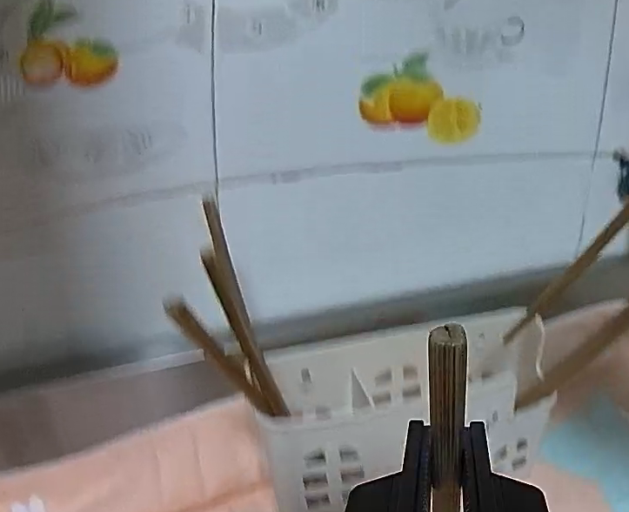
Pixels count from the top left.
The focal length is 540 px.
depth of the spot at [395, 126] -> 374 mm
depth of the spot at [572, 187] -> 442 mm
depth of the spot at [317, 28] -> 330 mm
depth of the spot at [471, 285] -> 444 mm
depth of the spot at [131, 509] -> 348 mm
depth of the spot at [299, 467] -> 282 mm
